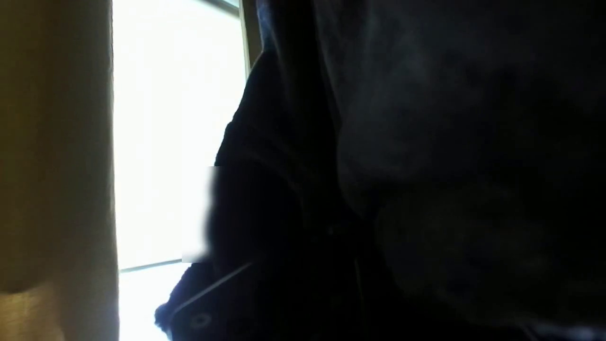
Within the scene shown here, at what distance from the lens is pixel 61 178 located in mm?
643

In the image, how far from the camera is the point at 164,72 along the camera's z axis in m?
1.054

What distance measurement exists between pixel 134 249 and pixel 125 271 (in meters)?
0.059

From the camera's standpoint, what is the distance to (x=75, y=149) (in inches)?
25.96

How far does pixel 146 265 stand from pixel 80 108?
0.490 m

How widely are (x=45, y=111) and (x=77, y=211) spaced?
193 mm

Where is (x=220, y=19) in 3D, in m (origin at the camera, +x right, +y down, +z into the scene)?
(-0.300, -0.542, 1.231)

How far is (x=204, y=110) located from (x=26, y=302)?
710 millimetres

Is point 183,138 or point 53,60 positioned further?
point 183,138

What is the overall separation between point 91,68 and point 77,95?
62mm

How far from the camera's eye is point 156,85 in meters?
1.033

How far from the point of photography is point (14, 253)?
592 millimetres

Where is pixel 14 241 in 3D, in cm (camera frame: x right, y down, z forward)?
(-49.5, 11.9, 59.4)

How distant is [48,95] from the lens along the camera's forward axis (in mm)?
644

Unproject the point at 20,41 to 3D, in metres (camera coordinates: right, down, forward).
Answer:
(-0.512, -0.235, 0.626)

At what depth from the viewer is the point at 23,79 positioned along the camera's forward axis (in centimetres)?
62.4

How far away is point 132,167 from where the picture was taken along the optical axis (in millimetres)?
969

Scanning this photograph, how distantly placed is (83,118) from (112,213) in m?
0.193

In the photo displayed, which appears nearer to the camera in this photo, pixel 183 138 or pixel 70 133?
pixel 70 133

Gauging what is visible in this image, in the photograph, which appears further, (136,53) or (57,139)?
(136,53)

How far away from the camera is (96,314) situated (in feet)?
2.148
